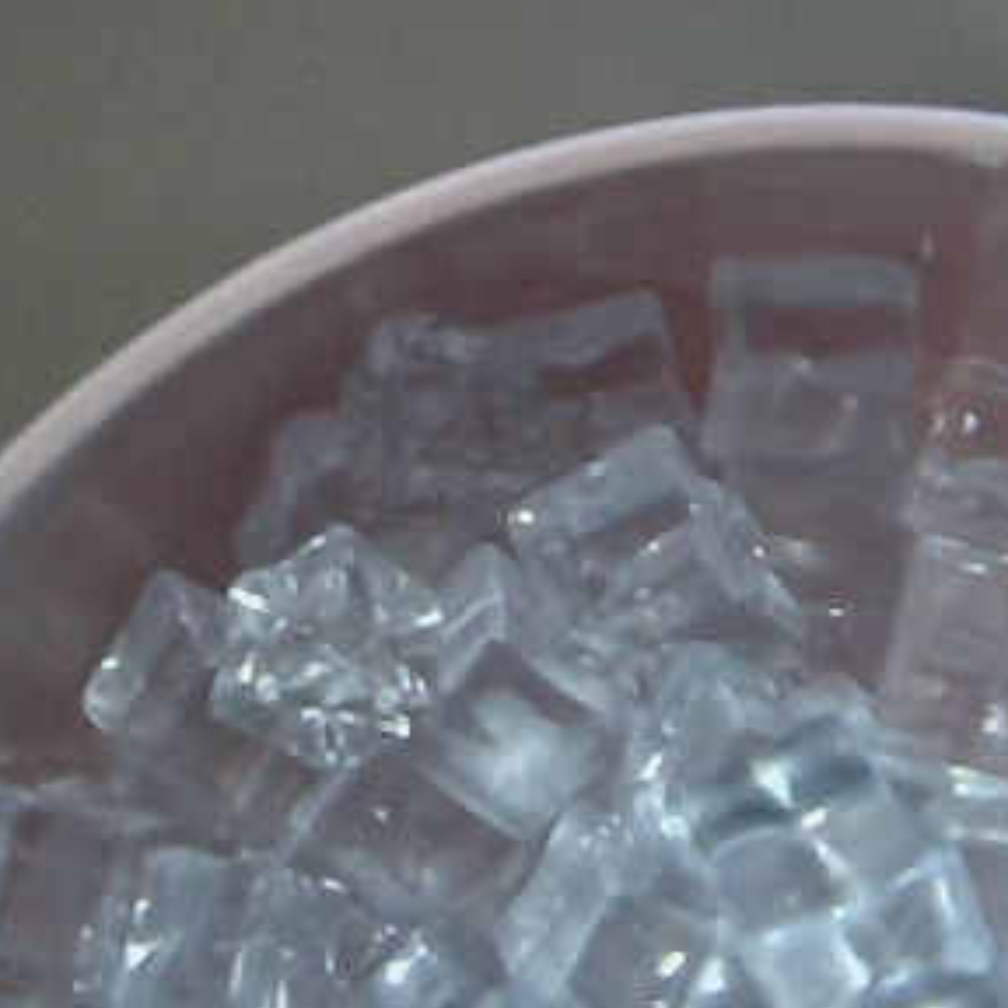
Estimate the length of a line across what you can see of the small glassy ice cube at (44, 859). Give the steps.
Actual span ≈ 2.3 cm
Opposite edges: (5, 980), (71, 780)
Span in the image = sqrt((71 - 5)^2 + (980 - 780)^2) = 211 px
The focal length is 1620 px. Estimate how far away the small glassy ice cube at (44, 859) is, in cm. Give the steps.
Depth = focal length * actual span / span in the image = 1620 * 2.3 / 211 = 17.7 cm
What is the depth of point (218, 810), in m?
0.183
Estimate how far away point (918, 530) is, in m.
0.184
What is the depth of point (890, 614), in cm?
18.4
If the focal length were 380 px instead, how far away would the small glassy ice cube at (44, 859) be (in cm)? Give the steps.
Depth = focal length * actual span / span in the image = 380 * 2.3 / 211 = 4.1 cm
